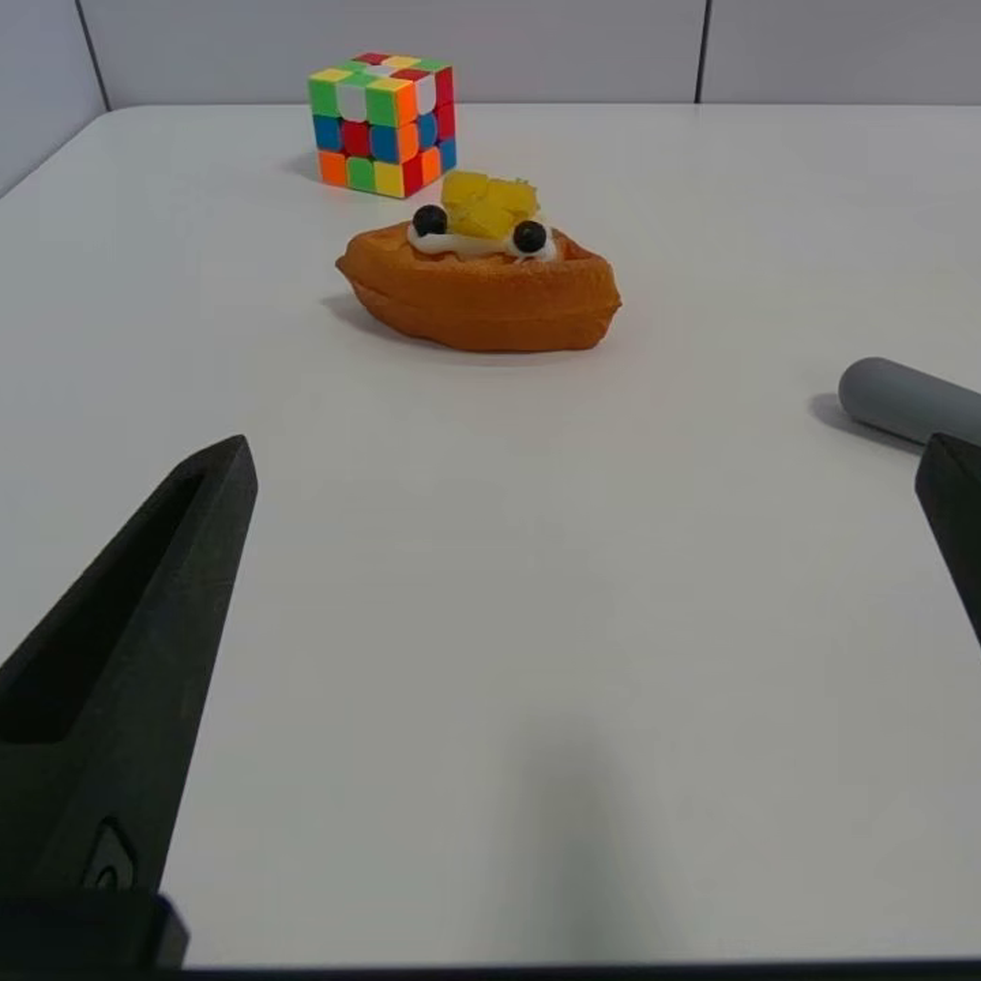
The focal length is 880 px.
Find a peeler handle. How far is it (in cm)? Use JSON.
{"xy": [897, 399], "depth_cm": 29.6}
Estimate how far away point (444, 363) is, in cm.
34.8
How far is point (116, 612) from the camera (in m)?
0.09
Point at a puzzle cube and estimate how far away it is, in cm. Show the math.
Pixel: (383, 93)
Edge pixels: (382, 53), (382, 194)
Span in the image = 194 - 53 = 141 px
True span ≈ 7.6 cm
Distance = focal length · true span / span in the image = 880 · 7.6 / 141 = 47.4 cm
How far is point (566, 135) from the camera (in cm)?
54.8
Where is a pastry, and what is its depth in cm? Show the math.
Pixel: (468, 277)
Edge pixels: (426, 339), (543, 222)
Span in the image = √((543 - 426)² + (339 - 222)²) = 165 px
True span ≈ 6.4 cm
Distance = focal length · true span / span in the image = 880 · 6.4 / 165 = 34.1 cm
